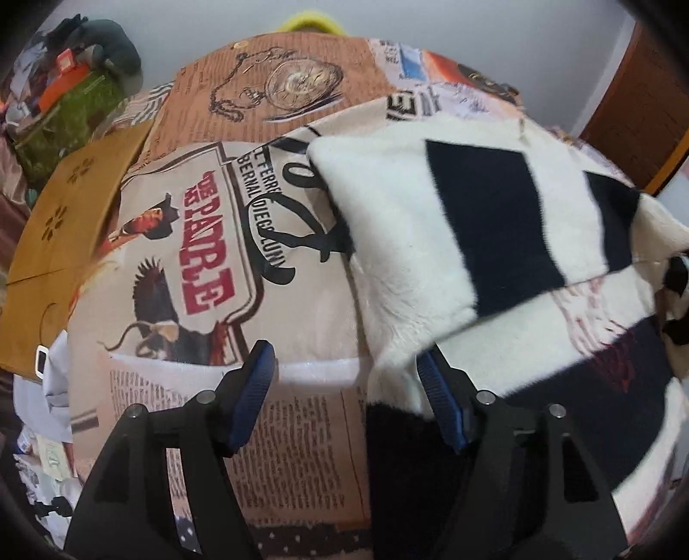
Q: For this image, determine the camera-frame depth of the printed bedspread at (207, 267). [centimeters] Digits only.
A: 17.3
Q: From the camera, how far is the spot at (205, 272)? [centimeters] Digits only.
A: 17.1
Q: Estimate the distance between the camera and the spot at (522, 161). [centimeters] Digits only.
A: 18.4
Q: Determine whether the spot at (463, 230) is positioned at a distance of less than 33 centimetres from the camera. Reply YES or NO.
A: YES
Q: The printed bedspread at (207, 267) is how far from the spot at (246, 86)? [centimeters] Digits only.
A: 36.5
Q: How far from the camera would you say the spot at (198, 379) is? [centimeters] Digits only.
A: 13.3
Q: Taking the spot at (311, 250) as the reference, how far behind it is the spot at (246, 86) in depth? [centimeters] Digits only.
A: 16.0
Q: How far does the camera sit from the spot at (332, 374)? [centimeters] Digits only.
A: 13.9
